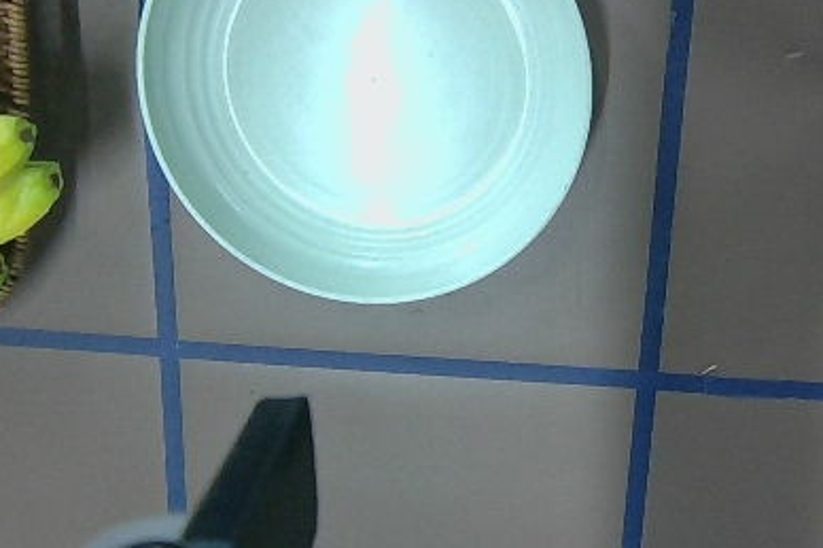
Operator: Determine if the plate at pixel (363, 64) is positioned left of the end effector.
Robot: yes
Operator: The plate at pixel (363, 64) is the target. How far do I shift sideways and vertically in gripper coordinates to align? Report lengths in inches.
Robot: left 3.8 inches; up 1.1 inches
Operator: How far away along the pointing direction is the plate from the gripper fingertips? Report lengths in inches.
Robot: around 11.7 inches
